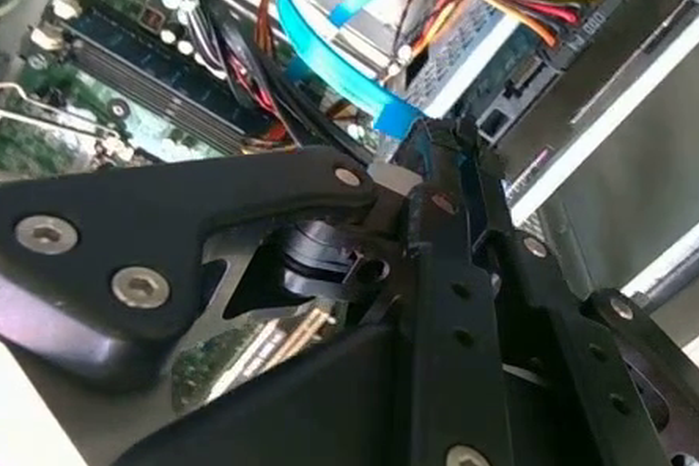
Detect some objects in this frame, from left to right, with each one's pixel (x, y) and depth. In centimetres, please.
- black RAM module: [153, 76], 28.7 cm
- black cable bundle: [298, 112], 25.6 cm

